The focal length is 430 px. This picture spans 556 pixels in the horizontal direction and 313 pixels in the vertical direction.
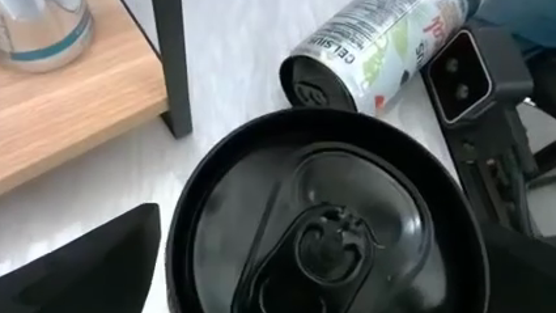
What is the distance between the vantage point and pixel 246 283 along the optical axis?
2.87 inches

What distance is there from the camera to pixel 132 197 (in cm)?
22.6

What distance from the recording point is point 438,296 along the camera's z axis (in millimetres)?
79

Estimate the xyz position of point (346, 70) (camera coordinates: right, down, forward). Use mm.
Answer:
(33, -43, 210)

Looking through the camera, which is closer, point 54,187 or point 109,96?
point 109,96

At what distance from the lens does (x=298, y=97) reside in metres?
0.25

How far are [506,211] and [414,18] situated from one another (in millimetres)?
119

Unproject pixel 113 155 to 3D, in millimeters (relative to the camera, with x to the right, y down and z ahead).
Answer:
(-93, -1, 234)

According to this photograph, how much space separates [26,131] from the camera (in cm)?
19.0

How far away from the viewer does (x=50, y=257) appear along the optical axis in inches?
2.86

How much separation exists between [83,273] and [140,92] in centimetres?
15.1

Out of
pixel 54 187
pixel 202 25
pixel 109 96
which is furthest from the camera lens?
pixel 202 25

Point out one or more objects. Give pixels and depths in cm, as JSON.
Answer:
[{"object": "black-topped can", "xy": [335, 221], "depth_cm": 7.5}]

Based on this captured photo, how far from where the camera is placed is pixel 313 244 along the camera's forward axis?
0.07 meters

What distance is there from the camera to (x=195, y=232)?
76mm

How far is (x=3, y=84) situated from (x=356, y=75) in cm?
17.3

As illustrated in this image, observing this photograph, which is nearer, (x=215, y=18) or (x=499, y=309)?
(x=499, y=309)

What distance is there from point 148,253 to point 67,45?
14.4cm
